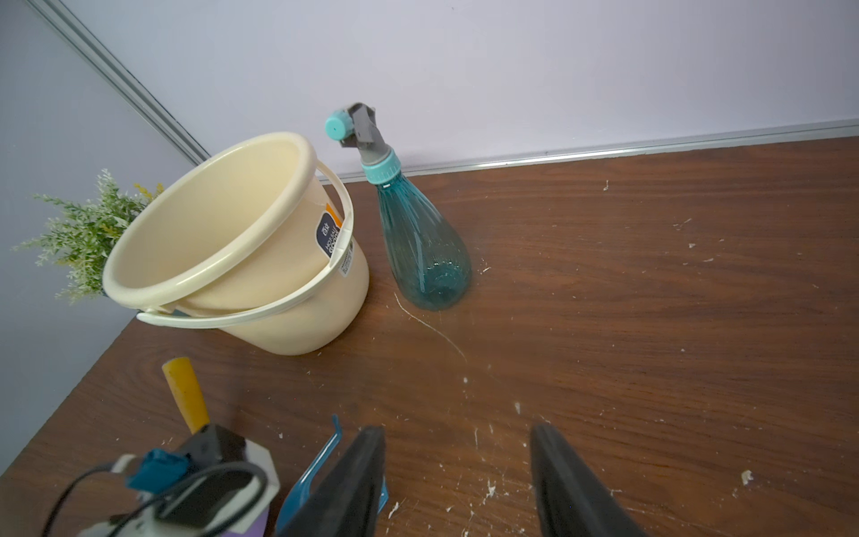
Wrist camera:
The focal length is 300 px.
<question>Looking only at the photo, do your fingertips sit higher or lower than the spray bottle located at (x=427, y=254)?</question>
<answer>In the photo, the fingertips appear lower than the spray bottle located at (x=427, y=254).</answer>
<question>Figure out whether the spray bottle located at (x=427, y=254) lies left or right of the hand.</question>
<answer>For the spray bottle, it's left.</answer>
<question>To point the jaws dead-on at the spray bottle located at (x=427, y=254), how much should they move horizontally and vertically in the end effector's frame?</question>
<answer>Go 1.9 centimeters to the left and 4.2 centimeters down.</answer>
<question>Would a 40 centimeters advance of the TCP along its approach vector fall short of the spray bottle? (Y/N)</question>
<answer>N</answer>
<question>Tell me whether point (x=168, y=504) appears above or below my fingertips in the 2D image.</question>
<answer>Point (x=168, y=504) appears below the fingertips in the 2D image.</answer>
